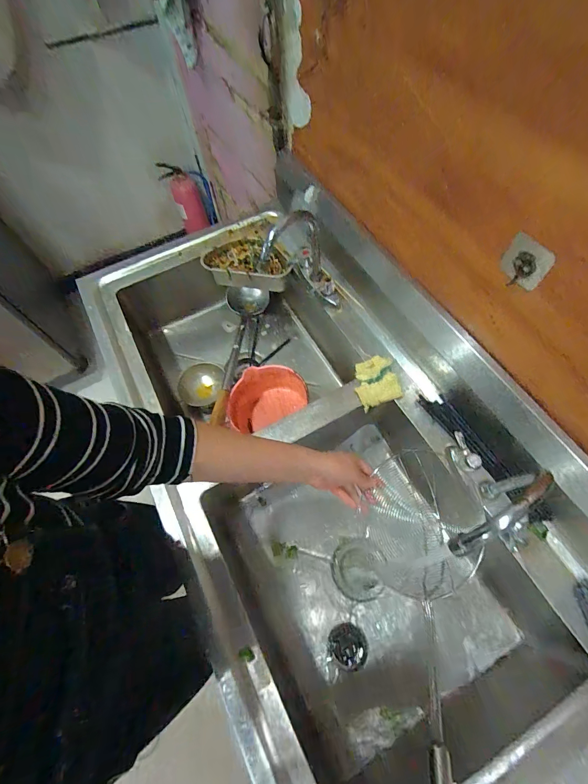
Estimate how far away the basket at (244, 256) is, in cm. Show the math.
Edge pixels: (200, 263), (290, 263)
Actual size ≈ 22.9 cm
Size in pixels = 290 − 200 = 90 px
Focal length ≈ 340 px
Depth = focal length × actual size / size in pixels = 340 × 22.9 / 90 = 86.5 cm
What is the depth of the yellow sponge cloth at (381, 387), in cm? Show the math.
Edge pixels: (367, 359), (385, 403)
Actual size ≈ 9.4 cm
Size in pixels = √((385 − 367)² + (403 − 359)²) = 48 px
Depth = focal length × actual size / size in pixels = 340 × 9.4 / 48 = 66.6 cm
